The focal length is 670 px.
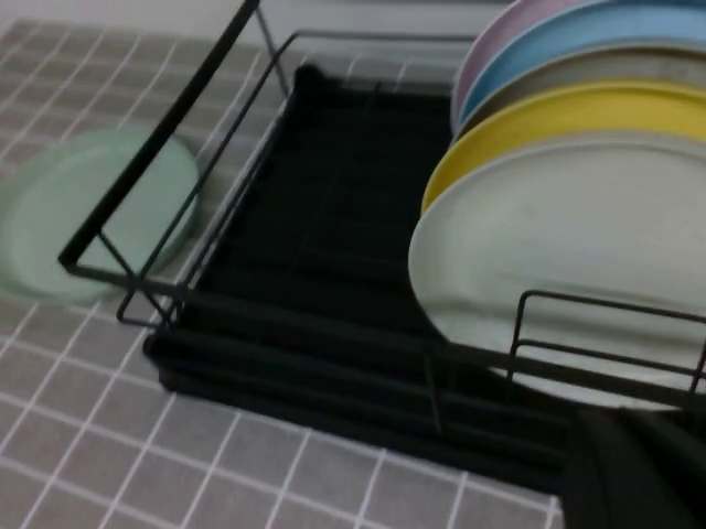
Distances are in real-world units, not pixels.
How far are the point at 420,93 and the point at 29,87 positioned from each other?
1.184 feet

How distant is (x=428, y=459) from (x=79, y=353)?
24.5 cm

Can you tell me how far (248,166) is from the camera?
0.527 meters

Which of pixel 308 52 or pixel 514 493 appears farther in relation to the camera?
pixel 308 52

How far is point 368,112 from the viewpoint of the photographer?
529 mm

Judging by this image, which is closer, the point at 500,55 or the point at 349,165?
the point at 500,55

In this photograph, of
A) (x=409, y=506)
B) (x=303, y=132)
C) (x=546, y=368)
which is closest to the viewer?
(x=546, y=368)

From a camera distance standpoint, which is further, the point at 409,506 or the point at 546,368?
the point at 409,506

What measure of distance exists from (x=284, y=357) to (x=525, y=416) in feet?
0.455

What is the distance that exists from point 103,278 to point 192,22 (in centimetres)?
39.0

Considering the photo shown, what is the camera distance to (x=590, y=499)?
10.2cm

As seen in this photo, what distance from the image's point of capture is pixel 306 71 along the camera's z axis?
1.809 feet

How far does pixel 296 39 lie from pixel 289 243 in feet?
0.746

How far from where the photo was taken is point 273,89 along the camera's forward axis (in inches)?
22.39

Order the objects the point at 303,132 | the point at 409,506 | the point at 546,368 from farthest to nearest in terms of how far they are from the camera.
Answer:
the point at 303,132 > the point at 409,506 > the point at 546,368

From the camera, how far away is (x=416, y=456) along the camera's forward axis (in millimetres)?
383

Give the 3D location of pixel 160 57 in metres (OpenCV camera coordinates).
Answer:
(-0.173, -0.201, 0.614)

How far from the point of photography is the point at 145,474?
1.322 feet

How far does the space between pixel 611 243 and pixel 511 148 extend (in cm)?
6.7

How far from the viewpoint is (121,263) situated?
37.8 centimetres

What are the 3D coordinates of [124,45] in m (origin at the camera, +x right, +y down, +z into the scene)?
(-0.212, -0.218, 0.631)

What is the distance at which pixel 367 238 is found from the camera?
1.501 feet

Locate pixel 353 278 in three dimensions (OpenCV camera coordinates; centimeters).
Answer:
(0.2, 0.0, 44.3)
